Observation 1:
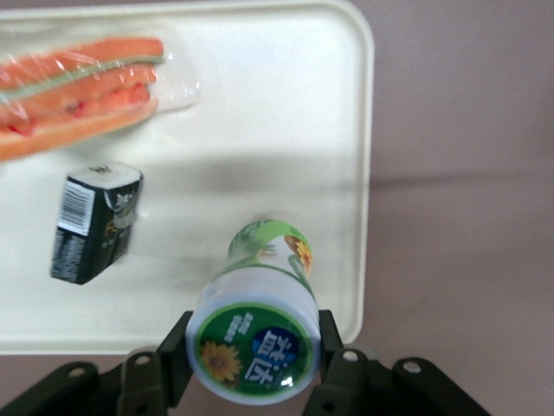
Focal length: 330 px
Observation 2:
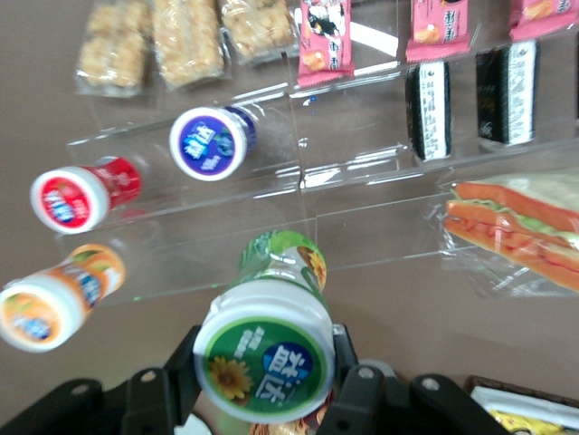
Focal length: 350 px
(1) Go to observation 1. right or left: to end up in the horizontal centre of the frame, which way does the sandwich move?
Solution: Right
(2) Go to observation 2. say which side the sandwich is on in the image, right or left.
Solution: Right
